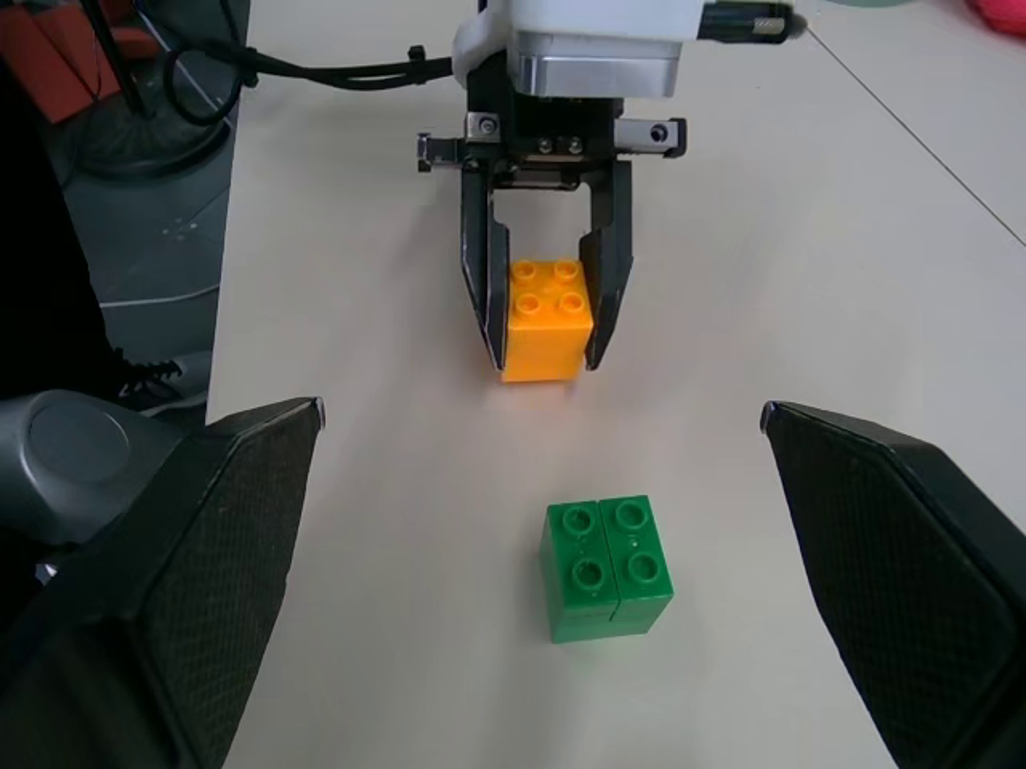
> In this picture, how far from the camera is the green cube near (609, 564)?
The depth is 0.17 meters.
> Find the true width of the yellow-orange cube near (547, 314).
That'd be about 0.03 meters.
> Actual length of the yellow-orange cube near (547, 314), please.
I'd guess 0.04 meters.
